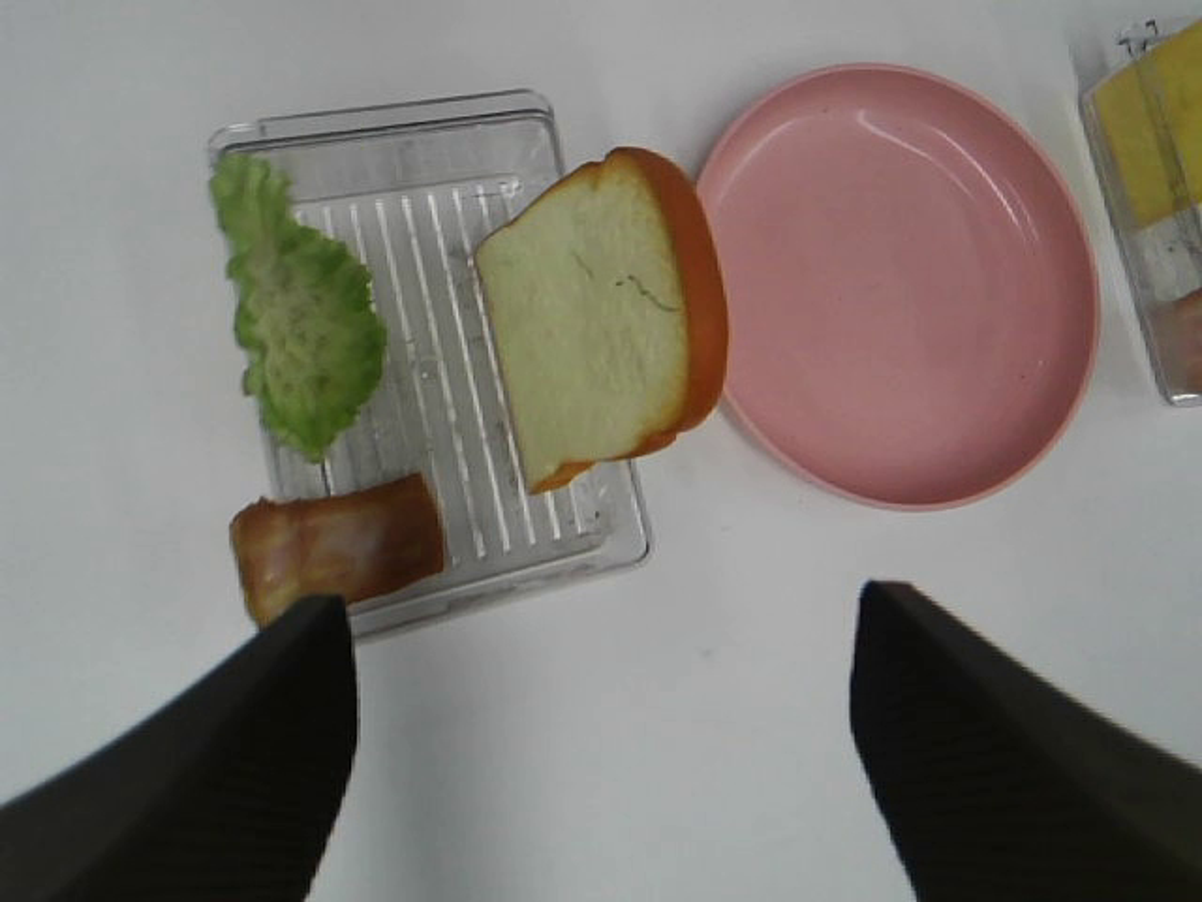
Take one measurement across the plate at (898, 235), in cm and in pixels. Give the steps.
Real span ≈ 20.8 cm
Edge pixels: (875, 65), (934, 507)
Span in pixels = sqrt((934 - 875)^2 + (507 - 65)^2) = 446 px
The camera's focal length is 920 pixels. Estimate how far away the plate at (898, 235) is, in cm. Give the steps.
Distance = focal length * real span / span in pixels = 920 * 20.8 / 446 = 42.9 cm
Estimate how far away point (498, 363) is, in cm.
40.3
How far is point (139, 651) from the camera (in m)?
0.355
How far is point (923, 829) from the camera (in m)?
0.101
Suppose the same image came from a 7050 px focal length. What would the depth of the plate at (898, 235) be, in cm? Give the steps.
Distance = focal length * real span / span in pixels = 7050 * 20.8 / 446 = 328.8 cm
